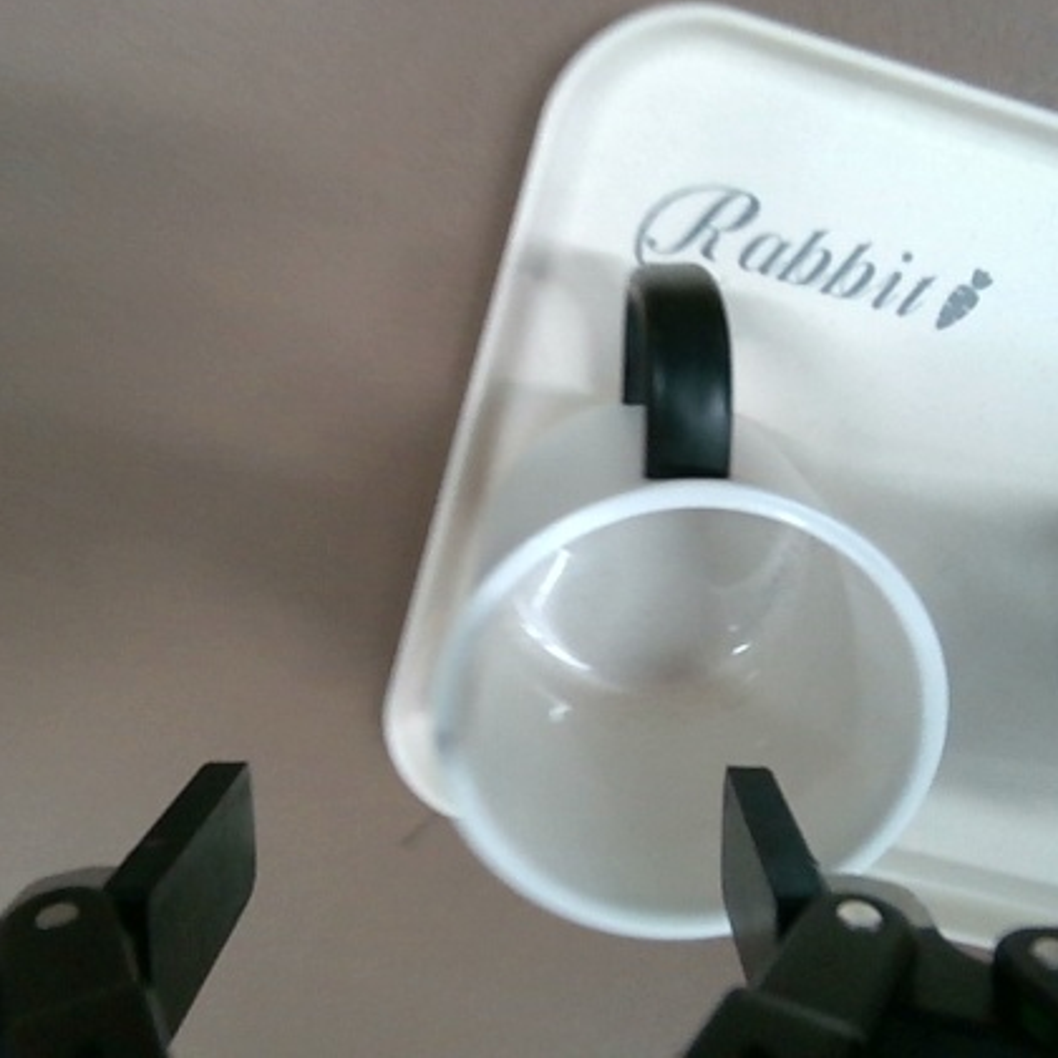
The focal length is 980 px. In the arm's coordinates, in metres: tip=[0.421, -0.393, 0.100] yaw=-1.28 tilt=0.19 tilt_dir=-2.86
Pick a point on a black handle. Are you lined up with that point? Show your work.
Black handle: pixel (683, 366)
Going straight down, the gripper lands at: (497, 714)
Gap right in the image ~ 0.036 m
Gap up in the image ~ 0.073 m
Image right, in the arm's axes = (cos(yaw), sin(yaw)) = (cos(-1.28), sin(-1.28)) = (0.287, -0.958)
Image up, in the arm's axes = (-sin(yaw), cos(yaw)) = (0.958, 0.287)
Move = gap right * image right + gap up * image up = 0.036 * (0.287, -0.958) + 0.073 * (0.958, 0.287) = (0.080, -0.014) m
Target = tip + move = (0.421, -0.393) + (0.080, -0.014) = (0.501, -0.407) m
Length of the move = sqrt(0.080**2 + (-0.014)**2) = 0.081 m
Lined up (within 0.02 m)? 0.081 >= 0.02, so no
